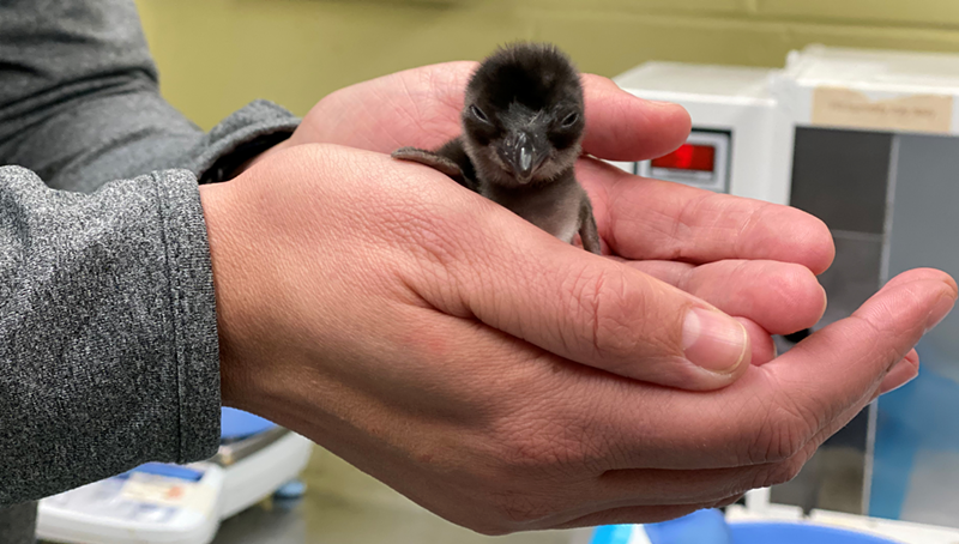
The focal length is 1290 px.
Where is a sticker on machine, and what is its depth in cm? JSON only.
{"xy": [881, 110], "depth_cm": 79.1}
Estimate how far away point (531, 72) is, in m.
0.586
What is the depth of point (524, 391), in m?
0.552
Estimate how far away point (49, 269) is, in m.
0.528
